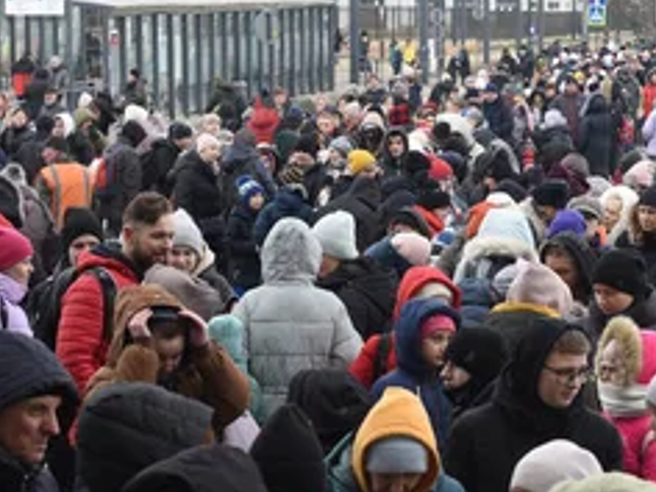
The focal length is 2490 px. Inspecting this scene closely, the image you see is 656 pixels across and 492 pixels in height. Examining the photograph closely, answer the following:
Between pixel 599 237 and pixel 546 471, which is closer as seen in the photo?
pixel 546 471

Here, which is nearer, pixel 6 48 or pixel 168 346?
pixel 168 346

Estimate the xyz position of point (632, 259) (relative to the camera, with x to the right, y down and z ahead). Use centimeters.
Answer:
(126, 6, 1025)

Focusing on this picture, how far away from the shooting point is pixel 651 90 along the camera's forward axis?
44803 mm

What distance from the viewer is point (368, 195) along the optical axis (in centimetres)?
1602

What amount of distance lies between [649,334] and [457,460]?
195 cm

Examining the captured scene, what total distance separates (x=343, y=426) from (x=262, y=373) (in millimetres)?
2330

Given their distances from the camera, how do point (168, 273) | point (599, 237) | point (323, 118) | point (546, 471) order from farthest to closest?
point (323, 118)
point (599, 237)
point (168, 273)
point (546, 471)

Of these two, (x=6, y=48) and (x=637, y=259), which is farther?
(x=6, y=48)

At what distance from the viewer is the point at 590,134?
30398 millimetres

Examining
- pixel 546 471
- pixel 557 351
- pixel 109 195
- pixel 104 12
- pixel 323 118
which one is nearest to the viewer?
pixel 546 471

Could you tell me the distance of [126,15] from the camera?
1742 inches

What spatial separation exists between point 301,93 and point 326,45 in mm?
3186

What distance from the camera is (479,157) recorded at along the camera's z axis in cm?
2132

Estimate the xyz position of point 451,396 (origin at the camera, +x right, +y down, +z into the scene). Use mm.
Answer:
(434, 527, 8736)

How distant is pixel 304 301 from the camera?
1013 cm

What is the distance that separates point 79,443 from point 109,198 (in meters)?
13.5

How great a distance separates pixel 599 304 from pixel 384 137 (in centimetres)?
1034

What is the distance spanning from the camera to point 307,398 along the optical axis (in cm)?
787

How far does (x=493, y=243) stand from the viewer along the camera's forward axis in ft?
38.8

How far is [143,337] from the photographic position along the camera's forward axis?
771 cm

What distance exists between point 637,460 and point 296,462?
2.69 m

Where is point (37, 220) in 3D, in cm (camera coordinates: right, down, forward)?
(-177, -15, 1533)
